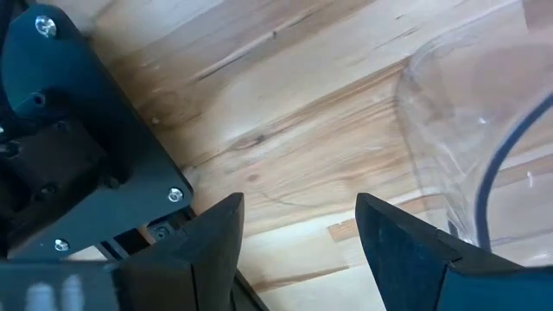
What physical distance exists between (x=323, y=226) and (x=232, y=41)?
13.8cm

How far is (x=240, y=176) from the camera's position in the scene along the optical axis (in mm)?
192

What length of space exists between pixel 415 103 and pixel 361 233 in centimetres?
9.4

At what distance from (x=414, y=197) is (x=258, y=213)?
10.7 cm

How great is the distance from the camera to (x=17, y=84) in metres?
0.146

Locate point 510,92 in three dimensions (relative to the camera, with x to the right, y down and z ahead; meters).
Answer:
(0.125, -0.035, 0.149)

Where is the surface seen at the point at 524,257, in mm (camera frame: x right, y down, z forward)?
(175, 71, 197)

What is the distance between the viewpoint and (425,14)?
5.41 inches

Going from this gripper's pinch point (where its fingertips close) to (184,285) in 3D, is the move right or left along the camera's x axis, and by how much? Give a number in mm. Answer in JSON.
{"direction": "left", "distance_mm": 29}

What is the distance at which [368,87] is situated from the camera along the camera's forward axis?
6.16 inches

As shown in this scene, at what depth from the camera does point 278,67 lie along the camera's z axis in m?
0.157

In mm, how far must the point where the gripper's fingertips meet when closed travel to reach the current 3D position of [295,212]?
94

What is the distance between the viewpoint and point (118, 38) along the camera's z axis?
0.521 ft

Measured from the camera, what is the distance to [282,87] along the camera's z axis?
16.2 centimetres

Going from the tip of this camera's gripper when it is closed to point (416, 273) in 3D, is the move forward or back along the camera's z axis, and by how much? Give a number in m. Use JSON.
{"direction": "back", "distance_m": 0.041}

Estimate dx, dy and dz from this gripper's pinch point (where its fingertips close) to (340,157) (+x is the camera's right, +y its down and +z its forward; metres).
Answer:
(0.029, -0.019, 0.068)

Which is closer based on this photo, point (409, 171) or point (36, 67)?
point (36, 67)

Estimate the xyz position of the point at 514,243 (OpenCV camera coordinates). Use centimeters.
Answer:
(16.4, 6.0, 19.2)

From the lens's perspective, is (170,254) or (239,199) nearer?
(170,254)

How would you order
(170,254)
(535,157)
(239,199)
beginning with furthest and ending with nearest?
(535,157) > (239,199) > (170,254)

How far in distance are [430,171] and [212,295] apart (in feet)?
0.509

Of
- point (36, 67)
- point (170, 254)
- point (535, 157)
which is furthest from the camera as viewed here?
point (535, 157)

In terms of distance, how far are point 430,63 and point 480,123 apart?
0.158 feet

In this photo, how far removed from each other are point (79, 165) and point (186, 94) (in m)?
0.068

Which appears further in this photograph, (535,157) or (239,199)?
(535,157)

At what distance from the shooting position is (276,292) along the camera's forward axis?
24.2 cm

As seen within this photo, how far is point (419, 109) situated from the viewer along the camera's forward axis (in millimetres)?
159
